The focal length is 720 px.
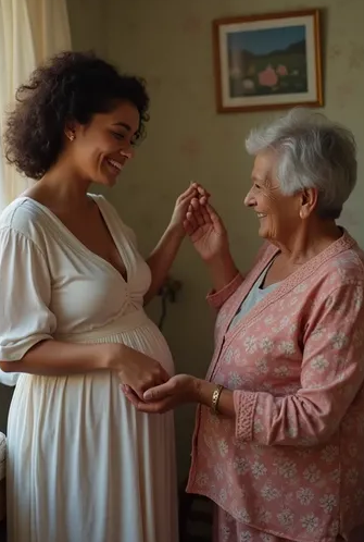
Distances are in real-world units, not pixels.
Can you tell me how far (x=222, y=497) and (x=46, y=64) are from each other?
1.22m

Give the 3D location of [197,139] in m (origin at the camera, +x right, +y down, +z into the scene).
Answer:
(0.06, -0.49, 2.68)

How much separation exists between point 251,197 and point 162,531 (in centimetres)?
86

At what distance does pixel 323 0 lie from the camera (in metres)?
2.47

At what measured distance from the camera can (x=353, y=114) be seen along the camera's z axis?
8.17ft

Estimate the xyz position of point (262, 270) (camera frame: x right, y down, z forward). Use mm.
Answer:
(207, -2, 1866)

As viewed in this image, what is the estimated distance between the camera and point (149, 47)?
269cm

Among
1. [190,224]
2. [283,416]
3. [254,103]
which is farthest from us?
[254,103]

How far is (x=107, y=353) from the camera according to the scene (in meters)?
1.60

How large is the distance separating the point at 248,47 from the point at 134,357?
1411mm

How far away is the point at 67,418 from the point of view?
5.45 feet

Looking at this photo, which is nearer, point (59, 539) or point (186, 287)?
point (59, 539)

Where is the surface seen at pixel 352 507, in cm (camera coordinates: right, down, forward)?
(39, 54, 167)

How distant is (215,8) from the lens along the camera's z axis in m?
2.59

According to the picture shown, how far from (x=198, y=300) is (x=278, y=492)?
1163mm

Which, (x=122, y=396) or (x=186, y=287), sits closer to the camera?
(x=122, y=396)

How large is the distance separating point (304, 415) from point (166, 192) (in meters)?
1.39

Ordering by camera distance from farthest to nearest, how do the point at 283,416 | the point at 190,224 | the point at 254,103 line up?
the point at 254,103
the point at 190,224
the point at 283,416

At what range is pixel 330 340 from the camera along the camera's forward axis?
1525 millimetres

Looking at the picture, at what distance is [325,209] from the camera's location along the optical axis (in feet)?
5.48

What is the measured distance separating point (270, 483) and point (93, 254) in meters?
0.67

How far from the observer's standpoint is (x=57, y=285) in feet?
5.35

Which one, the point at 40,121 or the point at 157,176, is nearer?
the point at 40,121
